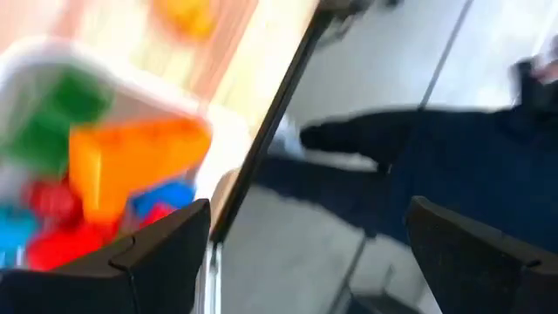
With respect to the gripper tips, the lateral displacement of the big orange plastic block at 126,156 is 10.8 cm to the left.
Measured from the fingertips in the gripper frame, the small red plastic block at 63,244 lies 15.4 cm to the left, 6.0 cm down and 5.7 cm forward.
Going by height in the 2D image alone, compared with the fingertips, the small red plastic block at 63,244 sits lower.
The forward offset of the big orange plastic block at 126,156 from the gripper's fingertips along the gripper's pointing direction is 7.1 cm.
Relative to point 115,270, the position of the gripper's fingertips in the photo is higher.
